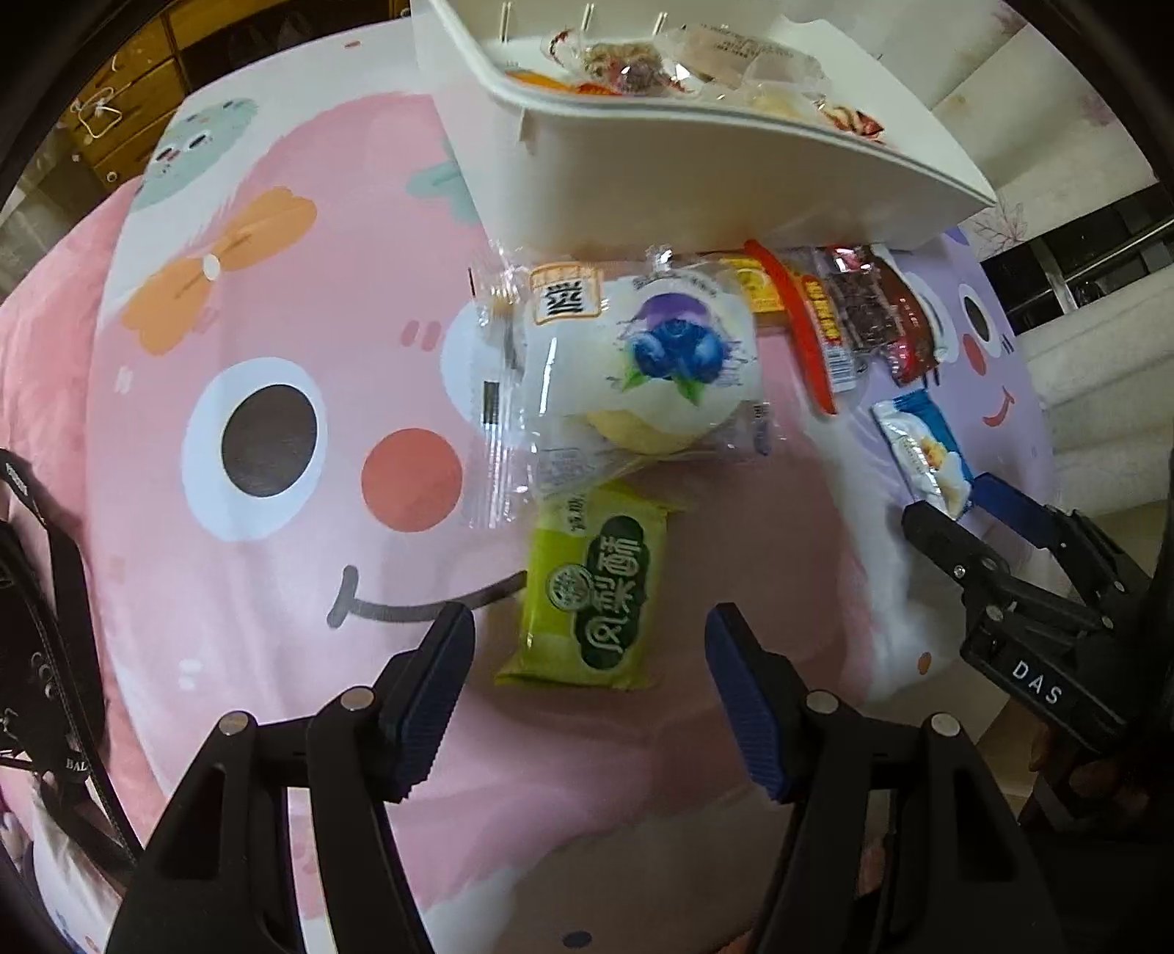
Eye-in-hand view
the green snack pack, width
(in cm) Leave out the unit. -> 3.8
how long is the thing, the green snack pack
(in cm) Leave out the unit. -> 5.8
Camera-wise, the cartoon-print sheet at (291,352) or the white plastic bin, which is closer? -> white plastic bin
